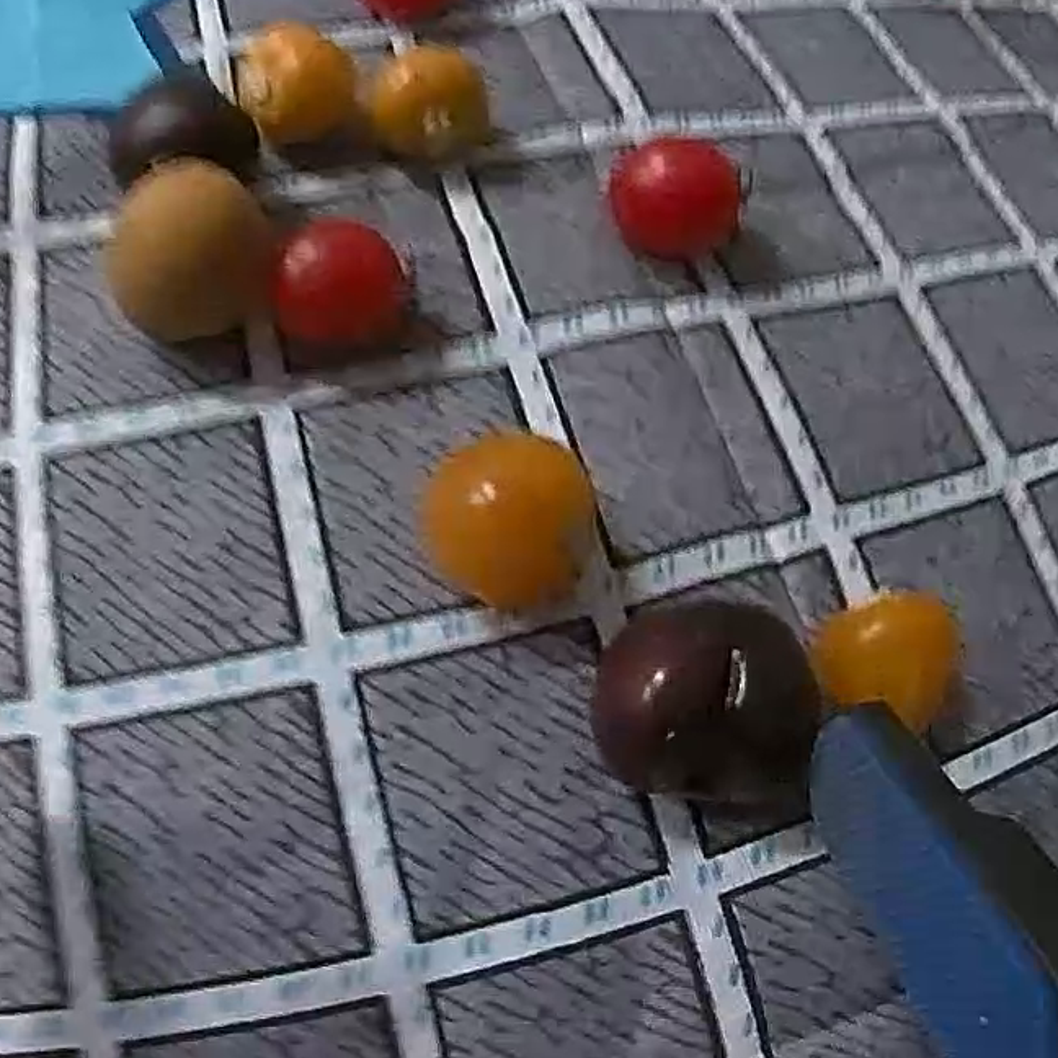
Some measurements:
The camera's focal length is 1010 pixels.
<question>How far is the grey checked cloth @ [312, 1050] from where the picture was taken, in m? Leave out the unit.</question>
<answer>0.105</answer>
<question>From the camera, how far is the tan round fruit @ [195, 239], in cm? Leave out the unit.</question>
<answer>14.5</answer>
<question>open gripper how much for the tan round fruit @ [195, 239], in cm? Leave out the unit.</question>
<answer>2.5</answer>
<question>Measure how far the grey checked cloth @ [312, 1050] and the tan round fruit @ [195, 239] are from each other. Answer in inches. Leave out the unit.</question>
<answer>4.4</answer>
